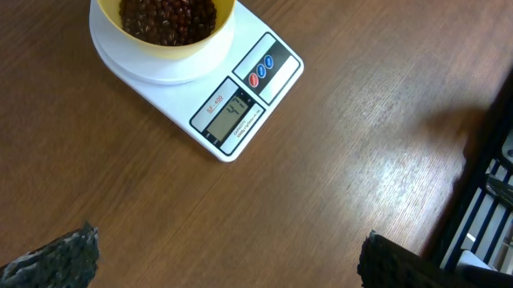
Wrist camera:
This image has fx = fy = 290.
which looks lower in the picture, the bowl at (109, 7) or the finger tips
In the picture, the finger tips appear lower than the bowl at (109, 7).

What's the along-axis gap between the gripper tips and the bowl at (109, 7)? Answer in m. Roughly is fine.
Looks like 0.20 m.

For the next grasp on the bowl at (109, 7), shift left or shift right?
Left!

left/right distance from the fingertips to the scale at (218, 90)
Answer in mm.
About 15 mm to the left.

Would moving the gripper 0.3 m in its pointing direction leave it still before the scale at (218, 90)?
No.

